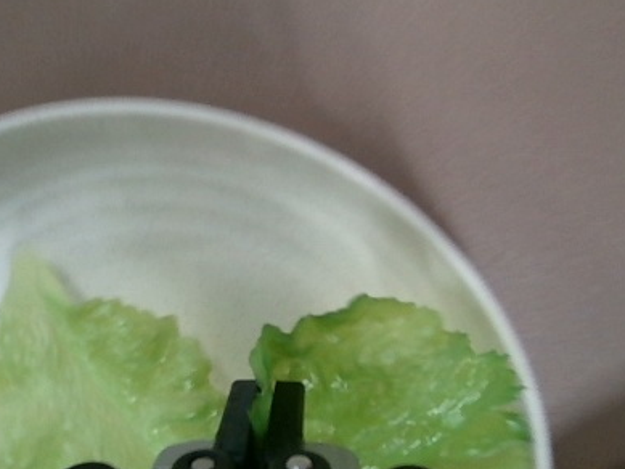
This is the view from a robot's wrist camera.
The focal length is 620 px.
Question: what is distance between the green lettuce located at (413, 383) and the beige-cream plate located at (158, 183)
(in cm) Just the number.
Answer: 9.1

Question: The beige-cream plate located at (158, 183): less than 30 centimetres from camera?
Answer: yep

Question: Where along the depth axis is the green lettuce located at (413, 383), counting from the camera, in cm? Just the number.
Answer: 16.5

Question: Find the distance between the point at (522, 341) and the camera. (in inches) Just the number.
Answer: 7.8

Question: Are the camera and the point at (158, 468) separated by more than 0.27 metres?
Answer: nope

